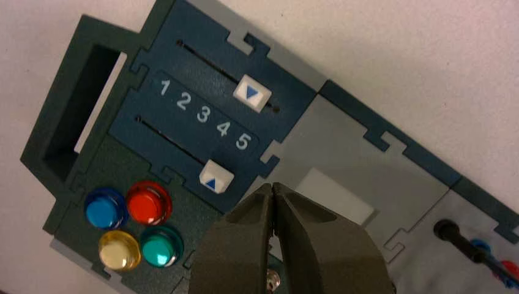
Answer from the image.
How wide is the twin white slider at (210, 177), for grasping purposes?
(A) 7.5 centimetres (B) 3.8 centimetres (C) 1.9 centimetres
C

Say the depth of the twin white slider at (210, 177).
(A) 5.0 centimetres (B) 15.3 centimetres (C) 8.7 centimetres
B

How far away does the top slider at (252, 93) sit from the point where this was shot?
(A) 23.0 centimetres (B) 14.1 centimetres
B

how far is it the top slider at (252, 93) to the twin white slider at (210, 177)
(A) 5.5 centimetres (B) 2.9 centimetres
A

